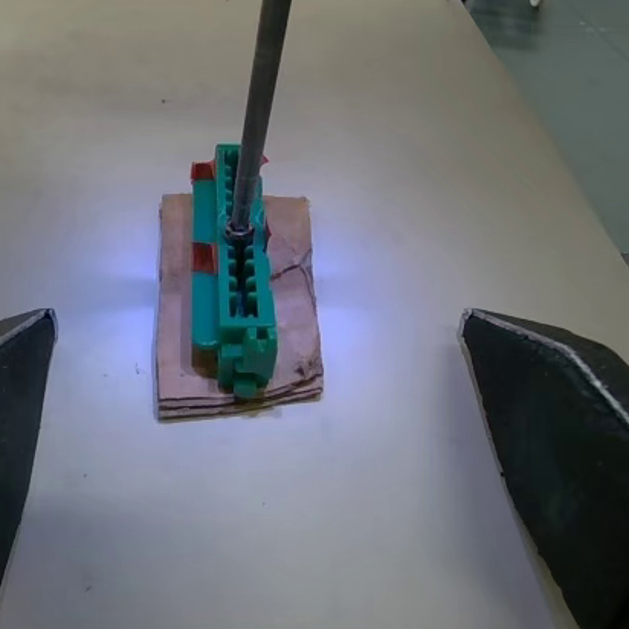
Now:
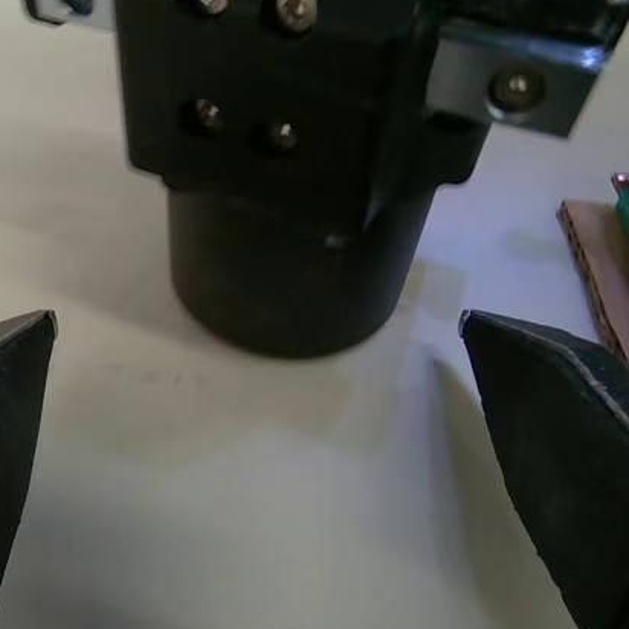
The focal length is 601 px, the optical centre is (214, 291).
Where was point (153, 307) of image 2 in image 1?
out of view
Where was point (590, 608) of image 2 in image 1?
on the gripper
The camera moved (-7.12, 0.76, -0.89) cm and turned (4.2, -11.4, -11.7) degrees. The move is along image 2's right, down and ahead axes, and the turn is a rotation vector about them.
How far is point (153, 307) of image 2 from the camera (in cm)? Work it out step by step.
Match in image 1: out of view, so can't triangulate
Estimated depth ≈ 11.8 cm
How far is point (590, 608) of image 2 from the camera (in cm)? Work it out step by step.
Match in image 1: it moves with the camera, so can't triangulate
Estimated depth ≈ 6.7 cm
